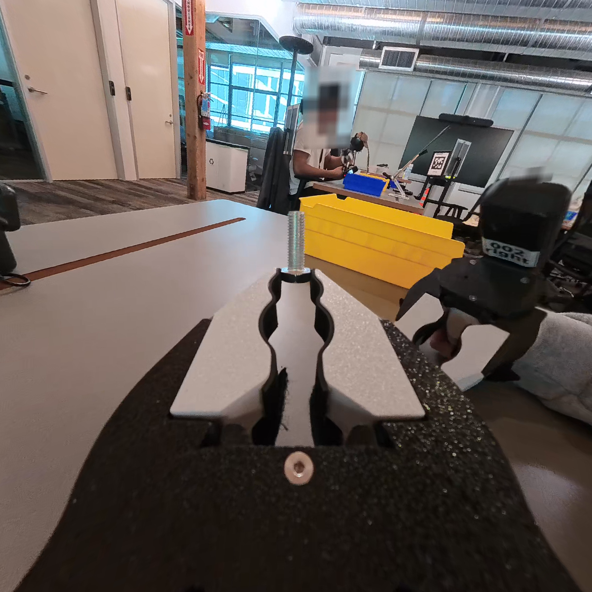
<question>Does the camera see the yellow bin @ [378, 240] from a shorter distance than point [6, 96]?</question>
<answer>Yes.</answer>
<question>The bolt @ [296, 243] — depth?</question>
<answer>13.2 cm.</answer>
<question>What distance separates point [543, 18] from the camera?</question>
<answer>316.4 cm.</answer>
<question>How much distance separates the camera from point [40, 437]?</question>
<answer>14.7 cm.</answer>
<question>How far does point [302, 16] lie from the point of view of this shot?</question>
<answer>416.9 cm.</answer>
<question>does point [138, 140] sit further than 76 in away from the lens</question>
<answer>Yes.</answer>
